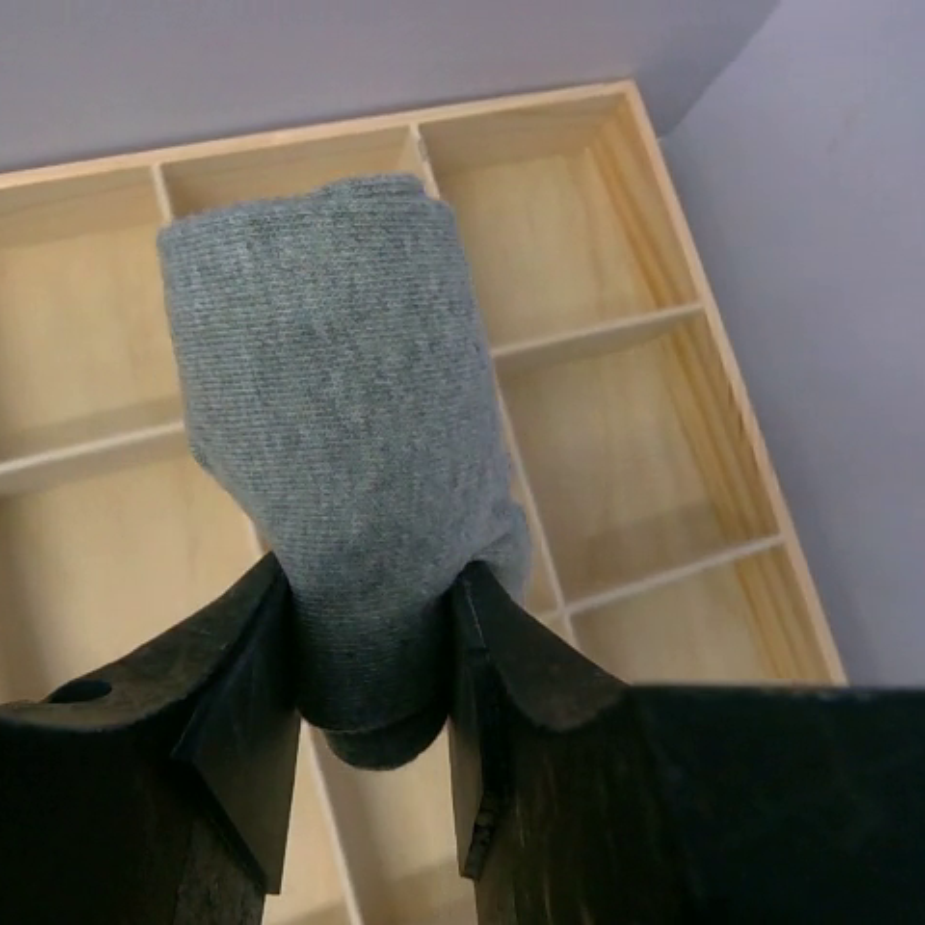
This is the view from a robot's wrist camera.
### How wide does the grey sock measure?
About 4 centimetres.

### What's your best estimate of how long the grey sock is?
About 9 centimetres.

